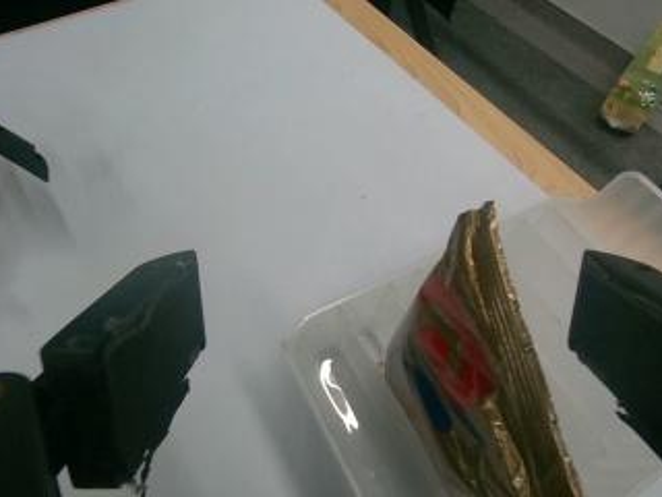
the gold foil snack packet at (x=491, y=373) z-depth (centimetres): 12
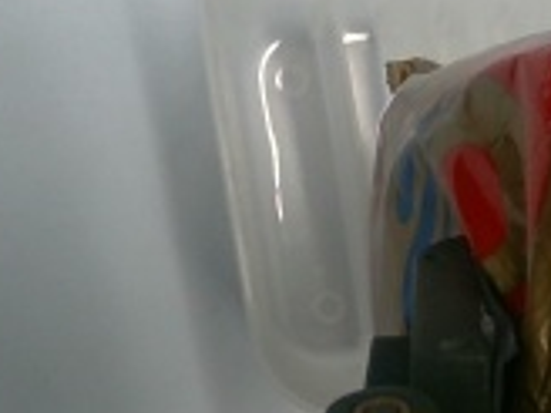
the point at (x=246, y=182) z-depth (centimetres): 28
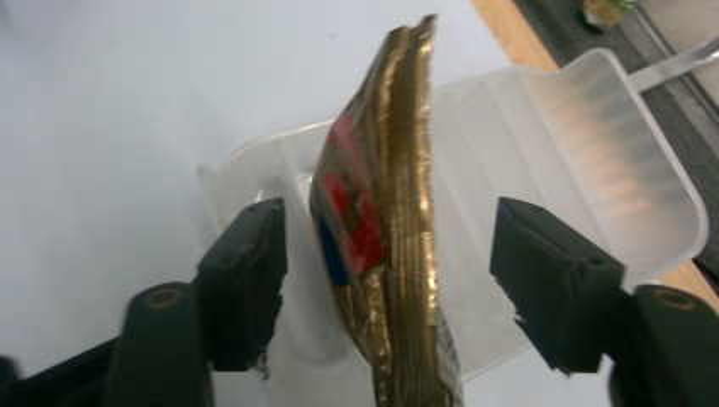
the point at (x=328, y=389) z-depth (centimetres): 23
